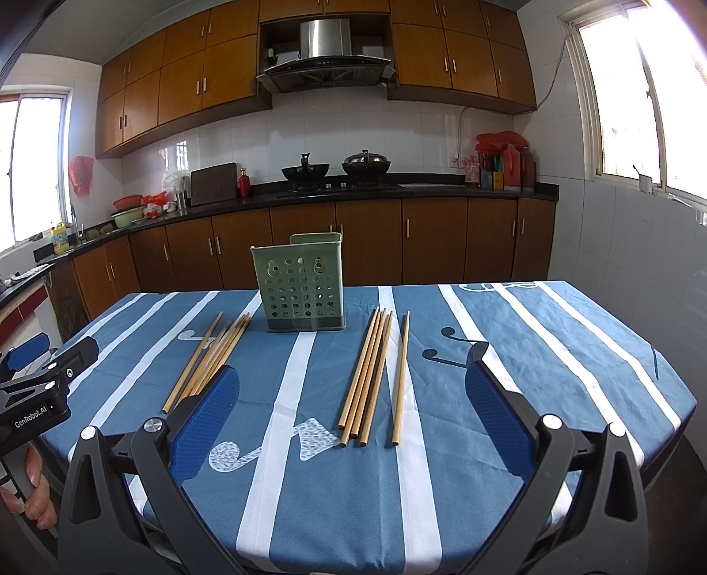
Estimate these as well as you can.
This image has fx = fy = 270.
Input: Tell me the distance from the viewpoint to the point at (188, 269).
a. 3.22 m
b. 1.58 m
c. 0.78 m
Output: b. 1.58 m
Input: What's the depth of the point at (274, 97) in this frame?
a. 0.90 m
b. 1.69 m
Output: b. 1.69 m
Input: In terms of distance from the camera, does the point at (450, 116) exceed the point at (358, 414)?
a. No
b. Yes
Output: b. Yes
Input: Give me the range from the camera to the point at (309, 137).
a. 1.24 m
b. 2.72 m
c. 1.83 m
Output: c. 1.83 m
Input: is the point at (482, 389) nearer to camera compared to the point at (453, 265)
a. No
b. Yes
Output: b. Yes
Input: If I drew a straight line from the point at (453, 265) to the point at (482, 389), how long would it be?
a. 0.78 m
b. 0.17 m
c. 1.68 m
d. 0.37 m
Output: c. 1.68 m
